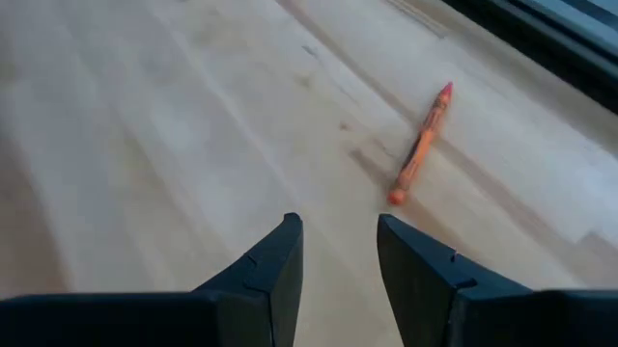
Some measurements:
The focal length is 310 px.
Operator: Identify whichever of the spot at (x=344, y=21) and the spot at (x=522, y=146) lies farther from the camera.
Robot: The spot at (x=344, y=21)
Operator: Identify whichever of the spot at (x=306, y=133) and the spot at (x=71, y=105) lies farther from the camera.
Robot: The spot at (x=71, y=105)
Operator: Estimate the distance from the camera to the spot at (x=31, y=213).
Robot: 20.5 cm
Operator: For this image, determine the depth of the spot at (x=348, y=132).
Robot: 20.3 cm
Operator: Estimate the distance from the camera to the spot at (x=89, y=122).
Robot: 23.2 cm
Operator: Distance, the spot at (x=31, y=213) to the spot at (x=348, y=132)?
Robot: 21.6 cm
